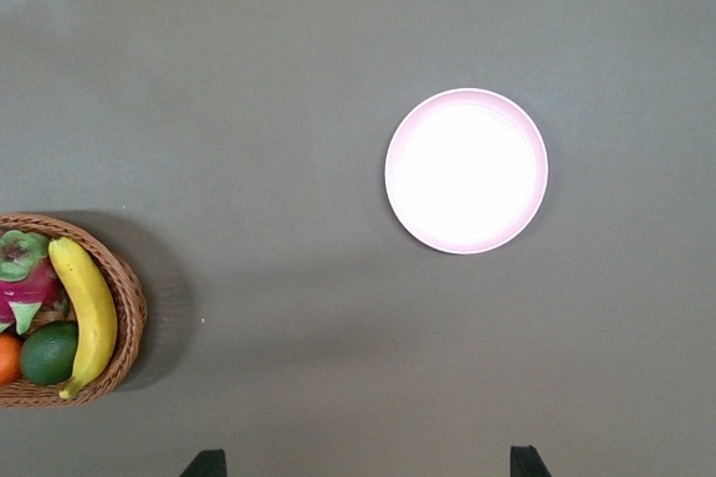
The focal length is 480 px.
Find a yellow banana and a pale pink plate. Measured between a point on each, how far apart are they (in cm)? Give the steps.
Yellow banana: pixel (85, 308), depth ≈ 56.2 cm
Pale pink plate: pixel (468, 169), depth ≈ 58.9 cm
Offset across the image ≈ 48.5 cm
Depth offset = 58.9 - 56.2 = 2.7 cm
Total distance = √(offset across the image² + depth offset²) = √(48.5² + 2.7²) = 48.6 cm
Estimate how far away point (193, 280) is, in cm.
63.5
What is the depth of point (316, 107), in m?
0.587
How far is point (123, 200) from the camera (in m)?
0.617
